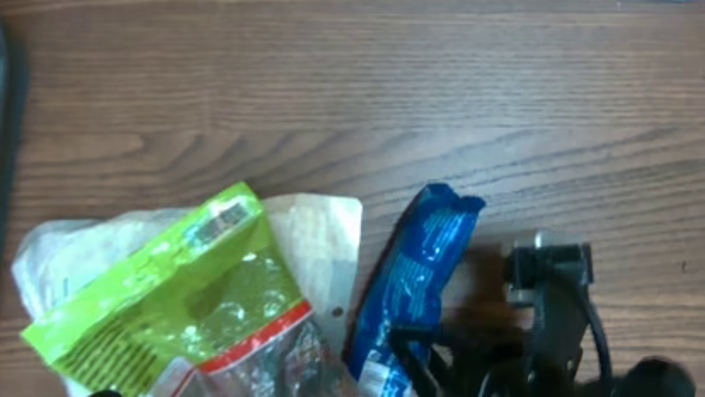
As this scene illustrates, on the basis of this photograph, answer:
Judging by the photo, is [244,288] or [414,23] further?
[414,23]

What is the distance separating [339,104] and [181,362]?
194mm

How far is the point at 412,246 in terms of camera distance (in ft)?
1.124

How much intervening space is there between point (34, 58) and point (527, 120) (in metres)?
0.338

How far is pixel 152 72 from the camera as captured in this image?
397 millimetres

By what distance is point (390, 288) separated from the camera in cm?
34.7

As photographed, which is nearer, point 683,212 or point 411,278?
point 411,278

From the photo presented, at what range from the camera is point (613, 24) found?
1.257 ft

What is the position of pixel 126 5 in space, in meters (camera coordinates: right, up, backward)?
(-0.151, 0.130, -0.399)

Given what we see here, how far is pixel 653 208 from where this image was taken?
378mm

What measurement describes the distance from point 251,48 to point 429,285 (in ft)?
0.664

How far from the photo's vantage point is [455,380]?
0.923 ft

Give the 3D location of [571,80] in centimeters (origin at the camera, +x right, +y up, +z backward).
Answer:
(15.6, 8.4, -38.4)

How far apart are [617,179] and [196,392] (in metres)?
0.310

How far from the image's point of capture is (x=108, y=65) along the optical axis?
399 mm

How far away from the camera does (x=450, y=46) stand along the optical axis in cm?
38.8

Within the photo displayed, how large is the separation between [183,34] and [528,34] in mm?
239

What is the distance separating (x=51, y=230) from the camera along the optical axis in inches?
15.01

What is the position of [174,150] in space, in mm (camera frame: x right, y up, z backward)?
(-120, 32, -395)

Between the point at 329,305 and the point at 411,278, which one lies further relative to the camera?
the point at 329,305

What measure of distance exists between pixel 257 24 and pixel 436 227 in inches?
7.40
